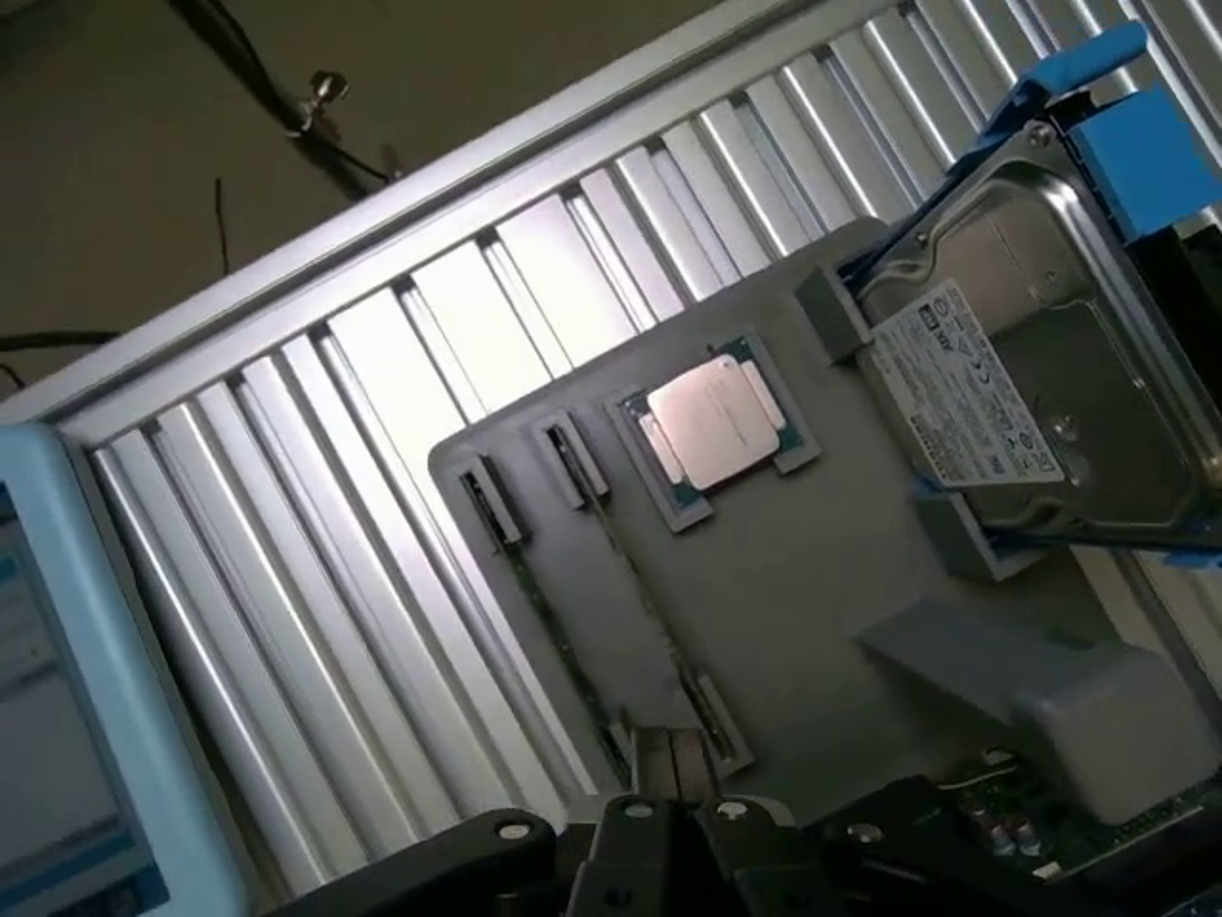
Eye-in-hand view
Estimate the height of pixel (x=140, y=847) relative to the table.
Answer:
It's 3.1 cm up.
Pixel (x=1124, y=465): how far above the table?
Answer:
Its height is 12.3 cm.
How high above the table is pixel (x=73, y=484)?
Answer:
It's 2.9 cm up.
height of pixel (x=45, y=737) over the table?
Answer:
It's 3.0 cm up.
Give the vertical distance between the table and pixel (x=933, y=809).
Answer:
It's 4.7 cm up.
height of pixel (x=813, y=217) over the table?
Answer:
Its height is 0.0 cm.
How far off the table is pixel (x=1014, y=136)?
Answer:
Its height is 14.4 cm.
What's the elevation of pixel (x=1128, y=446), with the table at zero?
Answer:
Its height is 12.8 cm.
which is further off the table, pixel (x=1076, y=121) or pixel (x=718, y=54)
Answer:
It's pixel (x=1076, y=121).
